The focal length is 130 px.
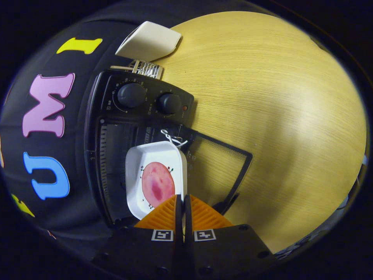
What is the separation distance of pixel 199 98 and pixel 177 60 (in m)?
0.18

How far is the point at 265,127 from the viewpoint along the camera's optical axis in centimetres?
17.0

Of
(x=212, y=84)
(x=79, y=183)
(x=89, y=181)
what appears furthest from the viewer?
(x=79, y=183)

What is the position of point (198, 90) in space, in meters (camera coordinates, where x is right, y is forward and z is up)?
(0.026, 0.259, 0.124)

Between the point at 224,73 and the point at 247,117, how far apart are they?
11.6cm

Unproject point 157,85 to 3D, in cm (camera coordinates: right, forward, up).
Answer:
(-4.2, 16.6, 9.2)

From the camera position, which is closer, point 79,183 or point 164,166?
point 164,166

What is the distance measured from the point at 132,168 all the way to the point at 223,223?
200 mm

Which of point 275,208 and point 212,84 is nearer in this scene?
point 275,208

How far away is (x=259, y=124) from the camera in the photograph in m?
0.18

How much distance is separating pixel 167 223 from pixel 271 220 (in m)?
0.19

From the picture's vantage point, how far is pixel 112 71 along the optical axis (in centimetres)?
11.8

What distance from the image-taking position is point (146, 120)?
0.596 ft

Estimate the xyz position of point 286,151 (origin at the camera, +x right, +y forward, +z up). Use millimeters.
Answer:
(149, 145, -18)

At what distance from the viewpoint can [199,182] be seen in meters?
0.24

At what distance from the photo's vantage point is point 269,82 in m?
0.16

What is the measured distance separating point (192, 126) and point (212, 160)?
0.312 feet

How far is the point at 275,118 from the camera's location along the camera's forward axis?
15.7cm

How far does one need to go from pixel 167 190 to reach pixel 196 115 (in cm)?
17.9

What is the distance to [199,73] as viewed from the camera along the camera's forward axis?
255mm

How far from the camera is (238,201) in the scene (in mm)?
189

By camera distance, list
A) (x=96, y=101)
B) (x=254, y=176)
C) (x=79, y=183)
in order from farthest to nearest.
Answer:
(x=79, y=183) → (x=254, y=176) → (x=96, y=101)

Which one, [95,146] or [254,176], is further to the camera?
[254,176]
